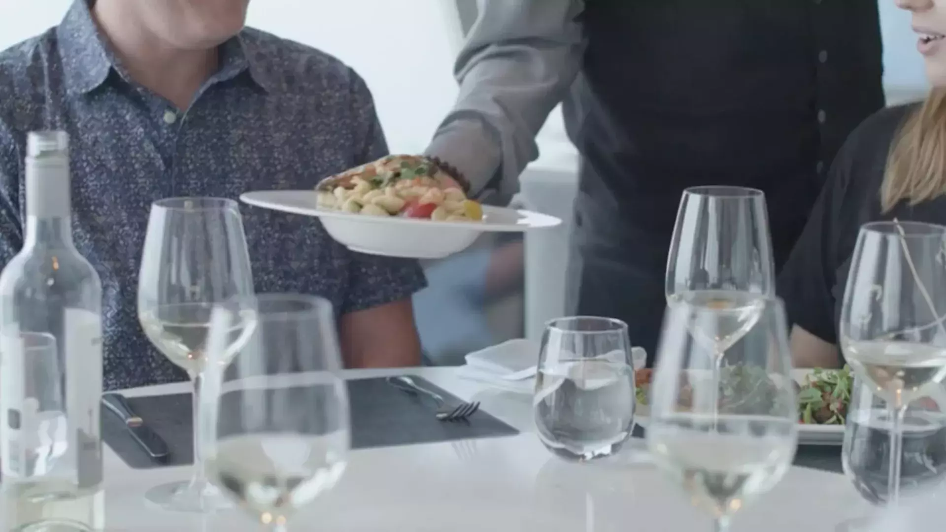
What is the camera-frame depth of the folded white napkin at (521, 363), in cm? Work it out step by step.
Edges: (465, 355), (640, 369)
Real span across the line of sight ≈ 16.0 cm
Span in pixels = √((640 − 465)² + (369 − 355)²) = 176 px
Focal length ≈ 2530 px
Distance from the camera = focal length × real span / span in pixels = 2530 × 16.0 / 176 = 230.0 cm
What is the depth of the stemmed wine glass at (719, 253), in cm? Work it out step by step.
Edges: (719, 185), (719, 291)
Real span across the line of sight ≈ 8.6 cm
Span in pixels = 291 − 185 = 106 px
Distance from the camera = focal length × real span / span in pixels = 2530 × 8.6 / 106 = 205.3 cm
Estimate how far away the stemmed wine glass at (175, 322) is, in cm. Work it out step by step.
Edges: (195, 197), (195, 511)
Real span across the line of sight ≈ 24.4 cm
Span in pixels = 511 − 197 = 314 px
Distance from the camera = focal length × real span / span in pixels = 2530 × 24.4 / 314 = 196.6 cm
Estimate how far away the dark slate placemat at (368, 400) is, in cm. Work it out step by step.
Edges: (101, 433), (483, 410)
Real span across the line of sight ≈ 32.2 cm
Span in pixels = √((483 − 101)² + (433 − 410)²) = 383 px
Distance from the camera = focal length × real span / span in pixels = 2530 × 32.2 / 383 = 212.7 cm
